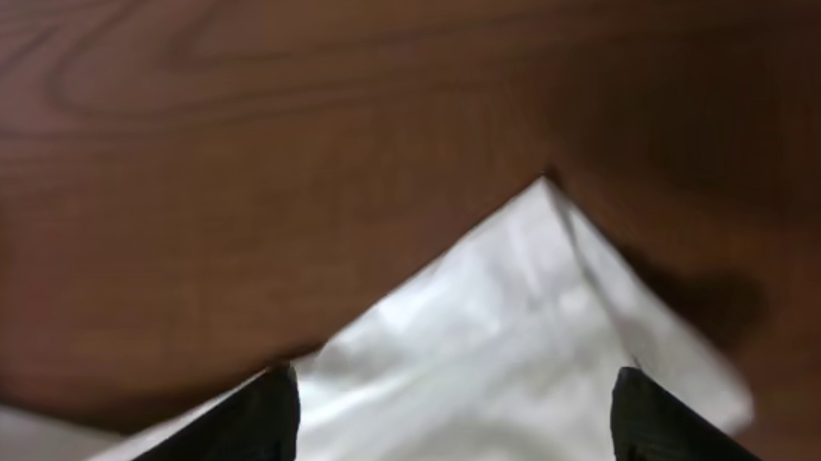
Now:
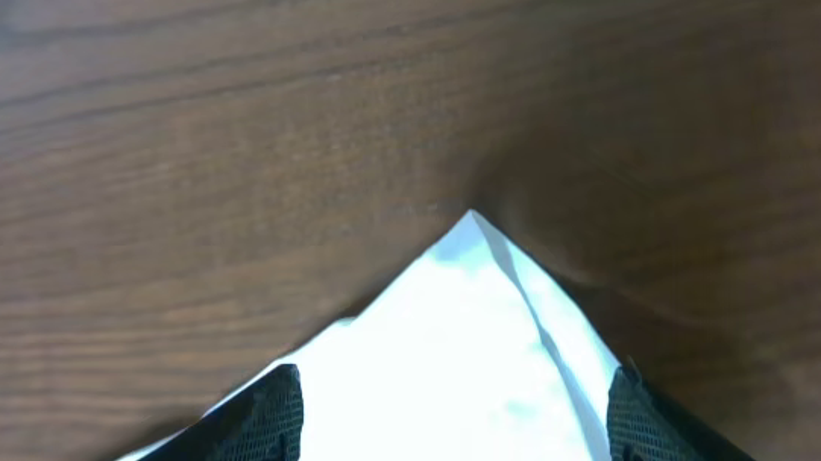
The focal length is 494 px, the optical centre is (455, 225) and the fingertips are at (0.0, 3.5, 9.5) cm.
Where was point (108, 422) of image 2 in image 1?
[251, 348]
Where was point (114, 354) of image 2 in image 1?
[258, 297]
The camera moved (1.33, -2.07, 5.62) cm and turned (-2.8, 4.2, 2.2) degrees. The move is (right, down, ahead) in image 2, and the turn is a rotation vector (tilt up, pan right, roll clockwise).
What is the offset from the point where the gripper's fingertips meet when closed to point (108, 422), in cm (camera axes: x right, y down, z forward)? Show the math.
In image 1: (251, 348)
Lens distortion: small
Without the rotation = (251, 348) rotated by (2.8, -4.2, -2.2) degrees = (214, 335)
Shift in x = 214 - 108 = 106 px
Pixels from centre = 214 - 455 = -241 px
Depth = (focal length × move right - pixels from centre × move ahead) / shift = (494 × 1.33 - (-241) × 5.62) / 106 = (657.02 - (-1354.42)) / 106 = 2011.44 / 106 = 19.0 cm
Right of the camera ≈ -13.5 cm
Down from the camera ≈ 7.7 cm
Offset = (right, down, depth) - fingertips = (-13.5, 7.7, 19.0) - (0.0, 3.5, 9.5) = (-13.5, 4.2, 9.5) cm
Between the fingers? no
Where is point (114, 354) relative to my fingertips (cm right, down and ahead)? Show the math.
In image 1: (258, 297)
Lens distortion: small
Without the rotation = (258, 297) rotated by (2.8, -4.2, -2.2) degrees = (219, 283)
Shift in x = 219 - 114 = 105 px
Pixels from centre = 219 - 455 = -236 px
Depth = (focal length × move right - pixels from centre × move ahead) / shift = (494 × 1.33 - (-236) × 5.62) / 105 = (657.02 - (-1326.32)) / 105 = 1983.34 / 105 = 18.9 cm
Right of the camera ≈ -13.2 cm
Down from the camera ≈ 5.0 cm
Offset = (right, down, depth) - fingertips = (-13.2, 5.0, 18.9) - (0.0, 3.5, 9.5) = (-13.2, 1.5, 9.4) cm
Between the fingers? no
